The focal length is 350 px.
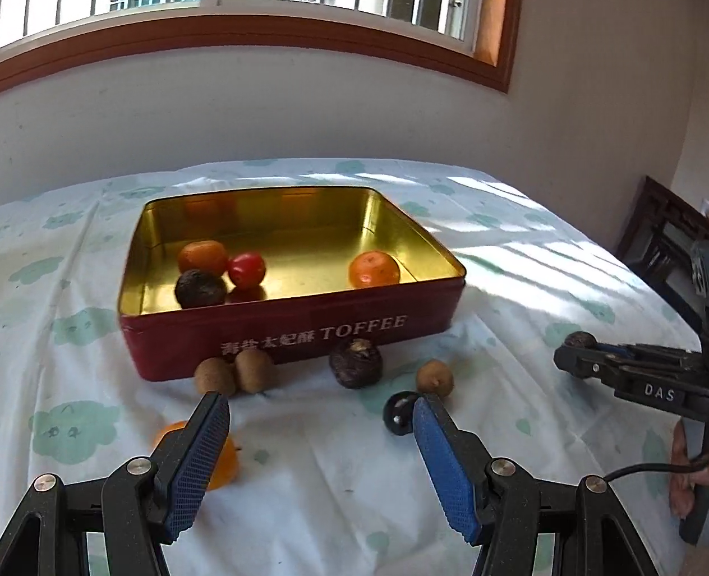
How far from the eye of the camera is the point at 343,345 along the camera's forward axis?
208mm

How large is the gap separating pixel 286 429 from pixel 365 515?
64 mm

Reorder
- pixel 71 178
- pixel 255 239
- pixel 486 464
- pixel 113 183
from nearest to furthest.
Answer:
pixel 486 464 < pixel 255 239 < pixel 113 183 < pixel 71 178

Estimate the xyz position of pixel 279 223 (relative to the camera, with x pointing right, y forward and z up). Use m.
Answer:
(-0.077, 0.348, 0.067)

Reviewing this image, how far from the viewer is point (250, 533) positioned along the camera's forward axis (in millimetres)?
122

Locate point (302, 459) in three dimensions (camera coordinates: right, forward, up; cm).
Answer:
(-2.5, 16.1, -8.8)

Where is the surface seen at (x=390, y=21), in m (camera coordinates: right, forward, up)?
(0.109, 0.669, 0.665)

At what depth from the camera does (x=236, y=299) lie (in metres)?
0.255

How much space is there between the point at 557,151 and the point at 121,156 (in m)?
1.285

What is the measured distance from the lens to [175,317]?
164mm

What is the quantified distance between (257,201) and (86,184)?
0.358m

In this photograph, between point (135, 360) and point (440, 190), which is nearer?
point (135, 360)

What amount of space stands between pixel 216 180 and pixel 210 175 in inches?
1.06

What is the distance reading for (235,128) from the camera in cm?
60.6

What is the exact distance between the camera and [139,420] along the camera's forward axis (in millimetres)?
155

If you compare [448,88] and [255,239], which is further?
[448,88]

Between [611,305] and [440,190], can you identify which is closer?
[611,305]

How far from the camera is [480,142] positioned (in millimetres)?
867

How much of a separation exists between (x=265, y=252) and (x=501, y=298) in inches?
9.16

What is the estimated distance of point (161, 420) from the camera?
0.159 meters

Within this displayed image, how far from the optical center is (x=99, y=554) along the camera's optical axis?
3.48 inches

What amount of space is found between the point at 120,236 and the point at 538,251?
52.7 cm

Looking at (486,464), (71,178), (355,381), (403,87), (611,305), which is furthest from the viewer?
(403,87)
